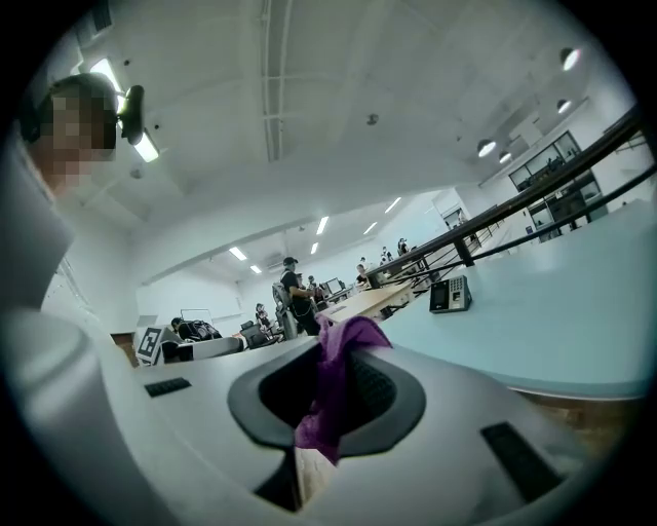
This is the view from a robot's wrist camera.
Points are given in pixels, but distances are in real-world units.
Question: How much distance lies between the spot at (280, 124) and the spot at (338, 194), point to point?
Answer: about 1.39 m

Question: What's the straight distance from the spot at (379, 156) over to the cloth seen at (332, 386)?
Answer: about 3.61 m

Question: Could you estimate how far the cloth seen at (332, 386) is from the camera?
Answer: about 0.09 m

